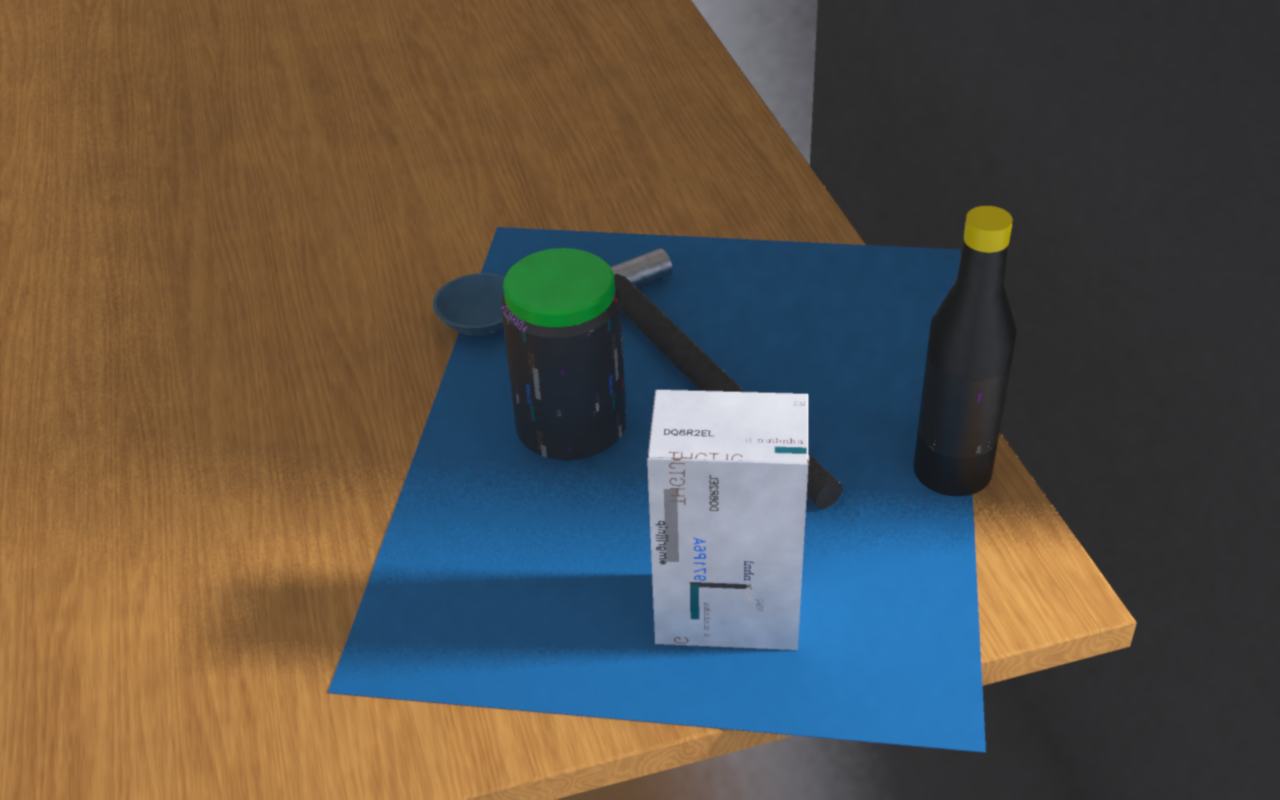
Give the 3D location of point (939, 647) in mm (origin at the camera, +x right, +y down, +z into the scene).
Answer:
(204, 168, 997)

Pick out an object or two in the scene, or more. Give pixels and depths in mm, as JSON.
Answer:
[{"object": "jar", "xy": [565, 353], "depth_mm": 1071}, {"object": "bottle", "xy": [968, 364], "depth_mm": 1021}]

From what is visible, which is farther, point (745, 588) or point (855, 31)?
point (855, 31)

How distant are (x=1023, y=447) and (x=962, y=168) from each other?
0.353 metres

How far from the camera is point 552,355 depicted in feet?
3.517

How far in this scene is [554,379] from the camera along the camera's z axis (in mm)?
1087

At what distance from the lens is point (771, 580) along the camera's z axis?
0.954m

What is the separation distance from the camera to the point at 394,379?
1233 mm

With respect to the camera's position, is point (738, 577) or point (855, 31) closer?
point (738, 577)

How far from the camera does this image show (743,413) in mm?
919

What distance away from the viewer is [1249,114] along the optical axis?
1.246m

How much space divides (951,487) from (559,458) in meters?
0.300

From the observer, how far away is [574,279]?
1.080 m

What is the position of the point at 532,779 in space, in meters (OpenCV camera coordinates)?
(-0.068, 0.241, 0.930)

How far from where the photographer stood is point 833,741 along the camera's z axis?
1.929 meters

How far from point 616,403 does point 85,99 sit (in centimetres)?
83.4

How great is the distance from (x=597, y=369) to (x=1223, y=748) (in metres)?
0.842

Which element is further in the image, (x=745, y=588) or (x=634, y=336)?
(x=634, y=336)
